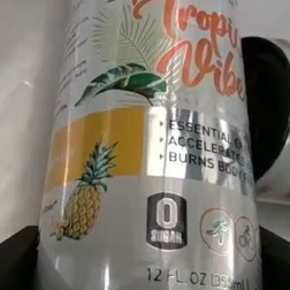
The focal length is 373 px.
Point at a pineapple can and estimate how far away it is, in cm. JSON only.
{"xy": [147, 162], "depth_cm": 8.4}
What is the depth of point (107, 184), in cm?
8.5
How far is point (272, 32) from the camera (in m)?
0.221
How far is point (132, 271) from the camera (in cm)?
7.6
